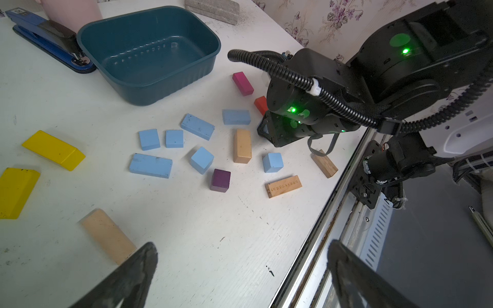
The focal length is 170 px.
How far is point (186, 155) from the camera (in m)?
0.329
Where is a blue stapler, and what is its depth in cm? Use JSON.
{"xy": [48, 34], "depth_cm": 29.6}
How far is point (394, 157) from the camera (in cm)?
37.6
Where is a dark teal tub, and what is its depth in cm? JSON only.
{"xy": [153, 49], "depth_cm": 40.4}
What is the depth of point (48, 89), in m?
0.304
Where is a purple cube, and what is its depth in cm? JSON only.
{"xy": [219, 184], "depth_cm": 29.6}
